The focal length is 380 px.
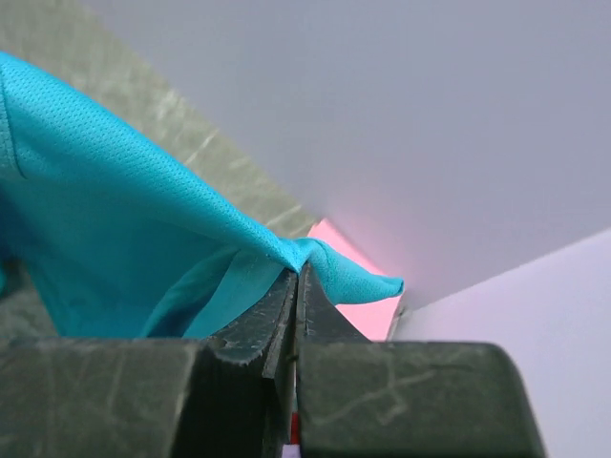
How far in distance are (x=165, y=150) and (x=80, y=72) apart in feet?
0.673

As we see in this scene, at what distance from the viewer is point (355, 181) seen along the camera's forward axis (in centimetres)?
72.8

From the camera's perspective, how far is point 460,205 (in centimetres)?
65.0

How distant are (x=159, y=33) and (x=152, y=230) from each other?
0.711 metres

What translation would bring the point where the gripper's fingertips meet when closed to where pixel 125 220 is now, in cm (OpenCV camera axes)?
(-7.6, -2.1, 1.2)

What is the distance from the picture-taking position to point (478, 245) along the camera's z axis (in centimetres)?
68.2

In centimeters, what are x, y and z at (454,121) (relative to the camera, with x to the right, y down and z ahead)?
(21.6, -16.0, 56.8)

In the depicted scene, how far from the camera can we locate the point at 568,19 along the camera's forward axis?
0.438 metres

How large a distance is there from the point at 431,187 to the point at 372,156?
0.385 feet

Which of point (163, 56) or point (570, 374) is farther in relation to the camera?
point (163, 56)

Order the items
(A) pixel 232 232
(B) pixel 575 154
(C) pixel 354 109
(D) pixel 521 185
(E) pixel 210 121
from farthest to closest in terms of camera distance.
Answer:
(E) pixel 210 121 > (C) pixel 354 109 > (D) pixel 521 185 > (B) pixel 575 154 > (A) pixel 232 232

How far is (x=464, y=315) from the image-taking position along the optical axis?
2.271 ft

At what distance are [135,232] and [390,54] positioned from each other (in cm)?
50.3

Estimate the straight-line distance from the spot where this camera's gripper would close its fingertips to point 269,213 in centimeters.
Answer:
63.1

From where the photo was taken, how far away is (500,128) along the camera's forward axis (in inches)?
21.37

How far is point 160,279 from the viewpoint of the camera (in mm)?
187

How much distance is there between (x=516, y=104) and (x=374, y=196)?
289 mm

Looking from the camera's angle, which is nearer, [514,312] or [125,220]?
[125,220]

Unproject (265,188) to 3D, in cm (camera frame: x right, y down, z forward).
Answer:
(-10.0, -8.2, 79.9)

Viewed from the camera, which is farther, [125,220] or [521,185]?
[521,185]

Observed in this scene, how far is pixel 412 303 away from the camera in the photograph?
85.3 cm

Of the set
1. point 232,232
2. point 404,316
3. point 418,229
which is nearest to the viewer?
point 232,232

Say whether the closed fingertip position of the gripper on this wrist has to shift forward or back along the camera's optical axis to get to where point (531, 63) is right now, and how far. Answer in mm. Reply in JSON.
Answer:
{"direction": "forward", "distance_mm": 330}

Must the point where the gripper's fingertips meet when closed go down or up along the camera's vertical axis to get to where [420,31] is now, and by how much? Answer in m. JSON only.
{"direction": "up", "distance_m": 0.290}

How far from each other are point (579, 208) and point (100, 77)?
2.799 ft

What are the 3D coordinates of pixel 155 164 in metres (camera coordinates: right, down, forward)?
(-0.054, -0.021, 0.128)

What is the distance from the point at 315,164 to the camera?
2.448ft
